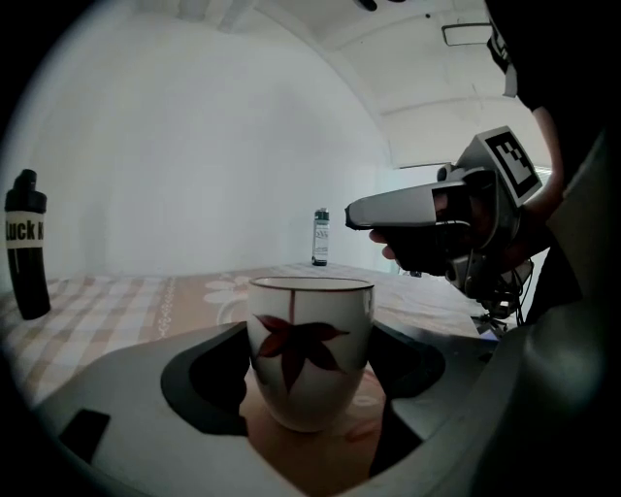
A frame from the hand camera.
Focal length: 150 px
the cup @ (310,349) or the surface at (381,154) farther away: surface at (381,154)
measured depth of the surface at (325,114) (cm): 74
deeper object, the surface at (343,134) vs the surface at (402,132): surface at (402,132)
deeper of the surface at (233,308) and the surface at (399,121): surface at (399,121)
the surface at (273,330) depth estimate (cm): 8
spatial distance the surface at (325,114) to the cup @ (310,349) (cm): 113
